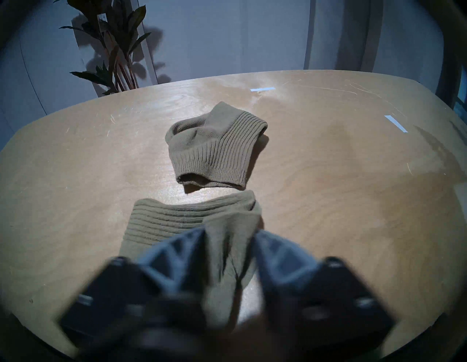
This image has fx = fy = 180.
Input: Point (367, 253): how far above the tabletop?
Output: approximately 0.0 in
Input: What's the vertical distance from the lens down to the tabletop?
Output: approximately 4.9 in
